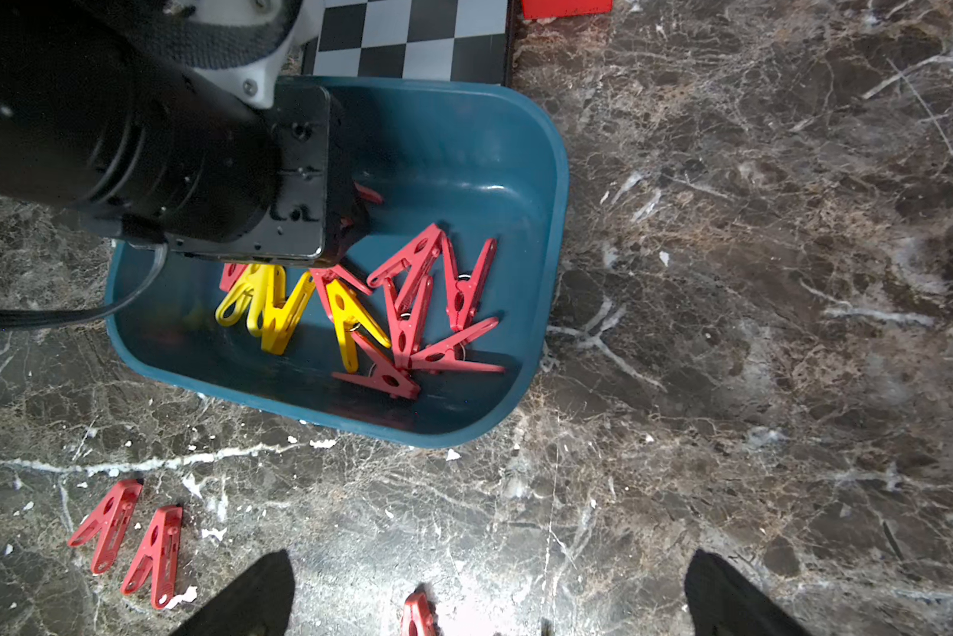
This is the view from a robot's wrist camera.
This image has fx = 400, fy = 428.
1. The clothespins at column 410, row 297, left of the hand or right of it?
left
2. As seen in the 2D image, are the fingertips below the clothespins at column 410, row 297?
yes
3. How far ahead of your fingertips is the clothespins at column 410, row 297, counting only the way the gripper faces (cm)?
17.1
